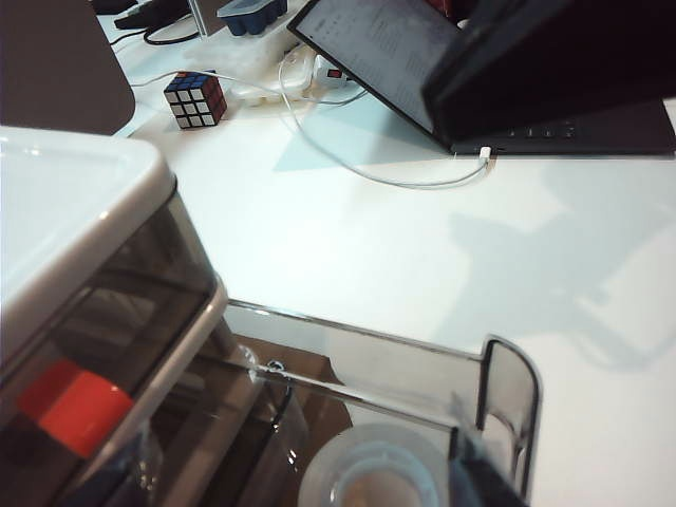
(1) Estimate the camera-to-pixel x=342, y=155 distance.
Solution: 58.1 centimeters
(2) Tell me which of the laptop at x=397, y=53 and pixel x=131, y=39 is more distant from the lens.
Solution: pixel x=131, y=39
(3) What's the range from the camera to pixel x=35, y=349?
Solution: 11.2 centimeters
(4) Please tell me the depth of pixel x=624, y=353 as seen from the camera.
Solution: 33.7 centimeters
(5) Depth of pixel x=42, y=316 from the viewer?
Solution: 11.0 centimeters
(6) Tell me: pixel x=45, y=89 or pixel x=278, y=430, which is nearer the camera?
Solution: pixel x=278, y=430
